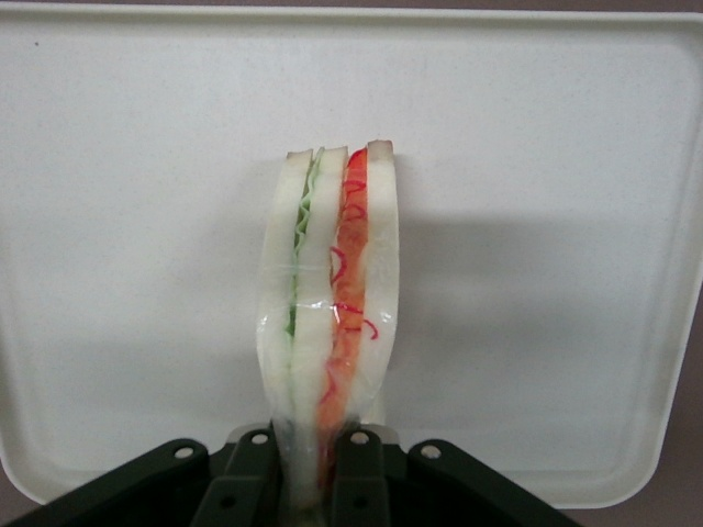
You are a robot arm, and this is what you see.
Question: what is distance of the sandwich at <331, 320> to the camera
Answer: 13.5 centimetres

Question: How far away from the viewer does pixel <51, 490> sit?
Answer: 25.4 centimetres

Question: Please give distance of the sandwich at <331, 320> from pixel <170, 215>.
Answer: 12.6 centimetres

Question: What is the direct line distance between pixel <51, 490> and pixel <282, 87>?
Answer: 26.9 centimetres

